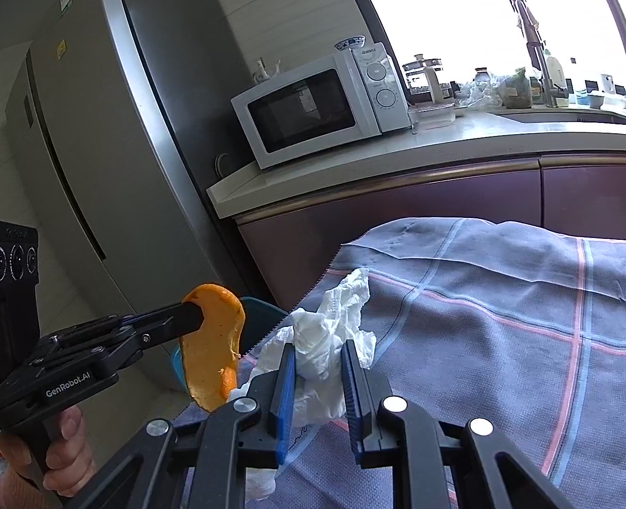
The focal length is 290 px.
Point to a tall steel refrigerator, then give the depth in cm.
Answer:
(96,145), 57.4 cm

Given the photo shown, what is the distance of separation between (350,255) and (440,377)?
19.7cm

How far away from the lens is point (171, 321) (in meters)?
0.152

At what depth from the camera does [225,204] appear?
67.4 cm

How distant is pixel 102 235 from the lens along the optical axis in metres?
0.759

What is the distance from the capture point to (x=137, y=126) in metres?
0.518

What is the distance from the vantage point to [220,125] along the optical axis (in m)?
0.781

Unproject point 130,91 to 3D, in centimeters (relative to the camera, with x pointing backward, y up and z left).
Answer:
(-47.7, 38.4, 41.3)

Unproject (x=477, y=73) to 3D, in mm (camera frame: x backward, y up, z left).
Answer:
(-778, 695, -603)

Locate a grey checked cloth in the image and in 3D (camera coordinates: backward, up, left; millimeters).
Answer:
(524, 322), at (-189, -53, -180)

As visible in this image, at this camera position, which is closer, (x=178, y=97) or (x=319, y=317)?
(x=319, y=317)

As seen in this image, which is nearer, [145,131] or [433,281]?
[433,281]

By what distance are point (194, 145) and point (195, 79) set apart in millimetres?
241

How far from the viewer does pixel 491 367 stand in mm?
170

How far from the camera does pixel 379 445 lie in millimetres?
61

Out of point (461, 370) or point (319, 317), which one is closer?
point (319, 317)

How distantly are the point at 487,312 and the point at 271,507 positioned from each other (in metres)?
0.231

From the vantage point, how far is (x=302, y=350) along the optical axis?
112 millimetres

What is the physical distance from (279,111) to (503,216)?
2.033 ft
